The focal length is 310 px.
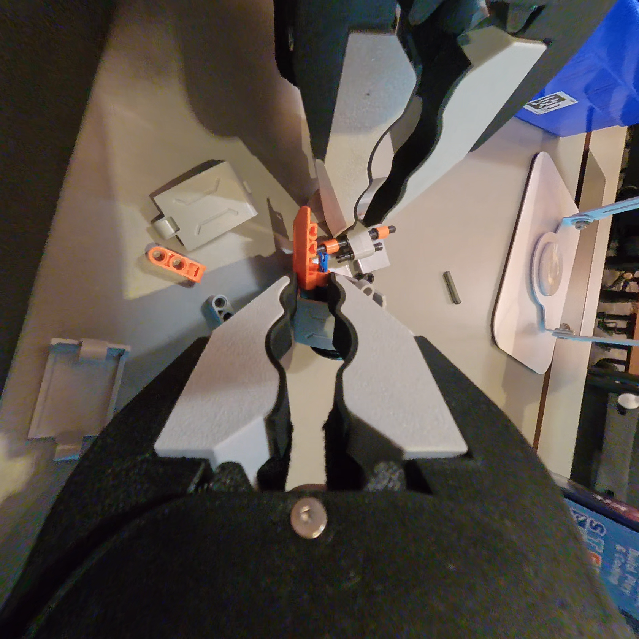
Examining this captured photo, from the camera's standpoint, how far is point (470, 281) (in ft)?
0.915

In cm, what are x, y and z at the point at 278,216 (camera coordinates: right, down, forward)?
(-2.2, -5.6, 16.0)

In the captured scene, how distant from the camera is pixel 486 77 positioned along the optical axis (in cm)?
9.6

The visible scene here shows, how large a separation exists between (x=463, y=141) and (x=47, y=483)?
0.678ft

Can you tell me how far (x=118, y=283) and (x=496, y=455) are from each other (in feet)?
0.451

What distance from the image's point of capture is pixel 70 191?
10.9 centimetres

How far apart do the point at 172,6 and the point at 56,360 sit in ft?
0.494

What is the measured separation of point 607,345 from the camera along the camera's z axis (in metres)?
3.261

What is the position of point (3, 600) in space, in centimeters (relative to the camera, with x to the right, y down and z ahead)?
(-11.4, 10.0, 11.2)

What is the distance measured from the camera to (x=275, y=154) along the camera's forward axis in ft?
0.508

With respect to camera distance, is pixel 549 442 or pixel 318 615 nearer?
pixel 318 615

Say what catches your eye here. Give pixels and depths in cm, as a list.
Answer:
- small grey connector [219, 306]: 14.4 cm
- grey curved panel [203, 213]: 12.4 cm
- loose orange three-hole beam [176, 262]: 13.2 cm
- flat grey panel [77, 387]: 11.6 cm

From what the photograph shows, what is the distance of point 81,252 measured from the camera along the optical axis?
11.3 cm

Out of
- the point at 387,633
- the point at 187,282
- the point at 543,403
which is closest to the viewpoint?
the point at 387,633

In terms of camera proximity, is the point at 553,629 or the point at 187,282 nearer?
the point at 553,629

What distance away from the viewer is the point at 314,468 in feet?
0.635

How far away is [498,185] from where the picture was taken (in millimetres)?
290

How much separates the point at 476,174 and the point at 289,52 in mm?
225
